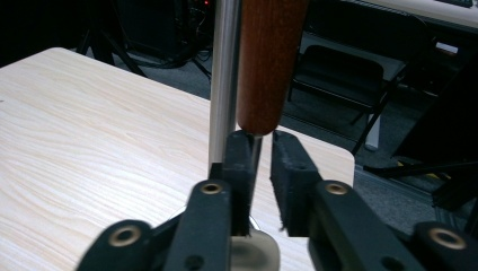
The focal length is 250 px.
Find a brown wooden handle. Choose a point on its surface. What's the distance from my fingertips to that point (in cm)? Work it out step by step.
Where the fingertips would meet: at (257, 154), depth ≈ 11.2 cm
Brown wooden handle: at (273, 18), depth ≈ 7.0 cm
Ahead = object depth − fingertip depth = 7.0 − 11.2 = -4.2 cm
Right of the fingertips ≈ 0.1 cm
Down from the fingertips ≈ -4.2 cm
Total distance = √(ahead² + right² + down²) = √((-4.2)² + 0.1² + (-4.2)²) = 5.9 cm
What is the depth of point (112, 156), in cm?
42.2
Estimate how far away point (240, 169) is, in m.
0.079
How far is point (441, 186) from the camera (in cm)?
117.5
